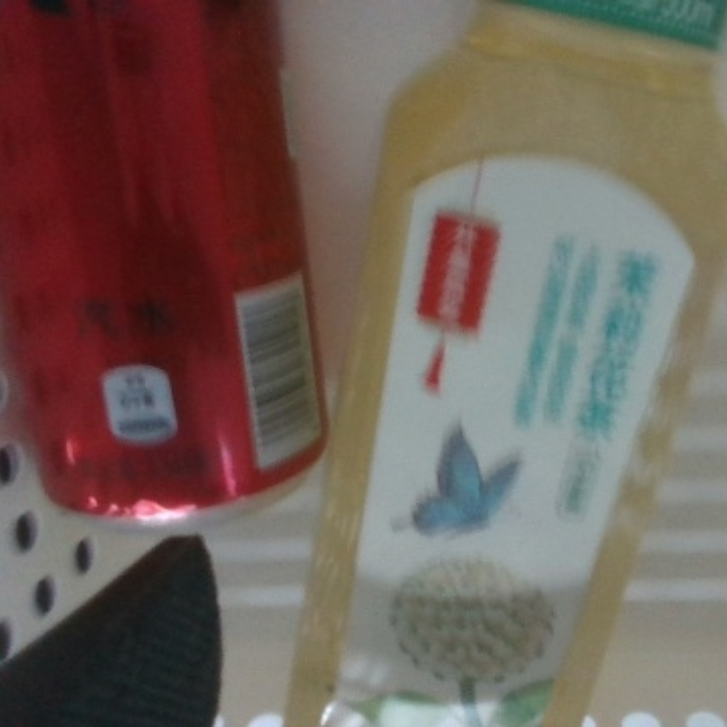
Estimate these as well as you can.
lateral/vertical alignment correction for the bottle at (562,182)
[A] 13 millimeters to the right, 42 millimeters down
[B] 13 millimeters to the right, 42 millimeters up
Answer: [B] 13 millimeters to the right, 42 millimeters up
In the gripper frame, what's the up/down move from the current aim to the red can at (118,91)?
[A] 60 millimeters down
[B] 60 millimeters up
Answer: [B] 60 millimeters up
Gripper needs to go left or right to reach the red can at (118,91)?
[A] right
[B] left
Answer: [B] left
